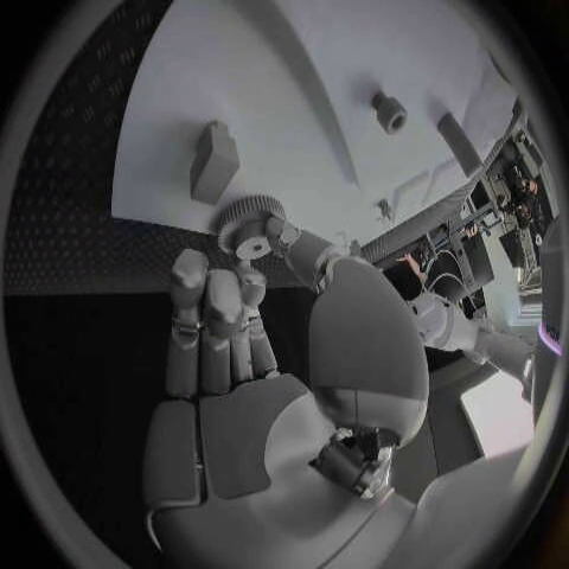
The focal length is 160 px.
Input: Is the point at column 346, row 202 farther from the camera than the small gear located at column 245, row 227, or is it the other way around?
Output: the point at column 346, row 202
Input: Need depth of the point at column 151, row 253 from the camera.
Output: about 0.116 metres
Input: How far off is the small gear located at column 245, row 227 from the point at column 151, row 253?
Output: about 0.091 metres
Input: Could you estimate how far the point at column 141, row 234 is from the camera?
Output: about 0.093 metres
